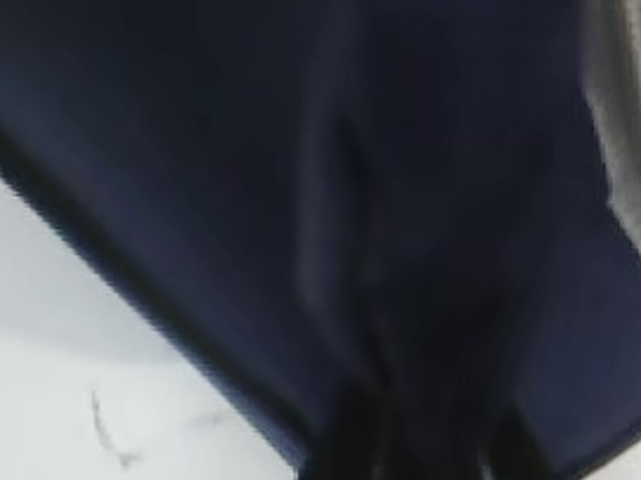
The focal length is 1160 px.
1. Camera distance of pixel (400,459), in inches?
Looks like 4.1in.
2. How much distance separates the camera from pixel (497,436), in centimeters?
Maybe 10.4cm.
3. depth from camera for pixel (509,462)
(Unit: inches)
About 3.9in from the camera.
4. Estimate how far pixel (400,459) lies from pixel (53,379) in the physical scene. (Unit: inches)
About 7.5in.
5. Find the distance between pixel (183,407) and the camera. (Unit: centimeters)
Maybe 28.2cm.
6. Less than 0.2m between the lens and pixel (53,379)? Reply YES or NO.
NO.
